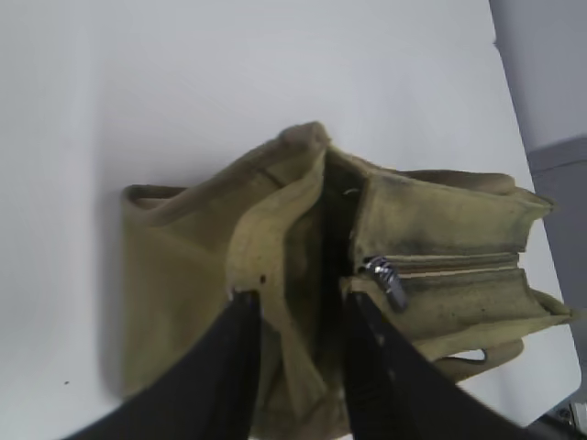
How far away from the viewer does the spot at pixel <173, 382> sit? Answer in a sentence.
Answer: The distance between the lens and the spot at pixel <173, 382> is 7.6 cm.
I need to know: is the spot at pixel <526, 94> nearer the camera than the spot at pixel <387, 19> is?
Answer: No.
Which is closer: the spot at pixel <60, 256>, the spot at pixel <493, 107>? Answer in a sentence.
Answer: The spot at pixel <60, 256> and the spot at pixel <493, 107> differ in depth, and the closer of them is the spot at pixel <60, 256>.
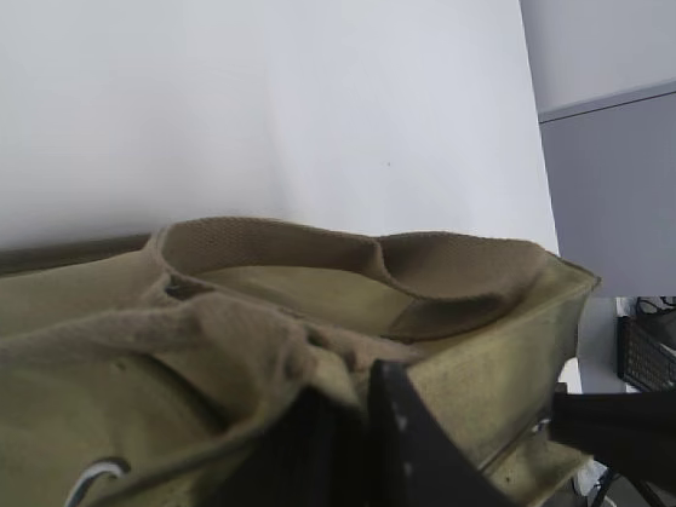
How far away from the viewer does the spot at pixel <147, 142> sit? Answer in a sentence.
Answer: The distance between the lens and the spot at pixel <147, 142> is 31.9 cm.
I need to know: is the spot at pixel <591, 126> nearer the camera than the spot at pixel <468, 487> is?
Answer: No.
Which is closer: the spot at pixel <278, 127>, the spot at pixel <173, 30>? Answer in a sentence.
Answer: The spot at pixel <278, 127> and the spot at pixel <173, 30> differ in depth, and the closer of them is the spot at pixel <173, 30>.
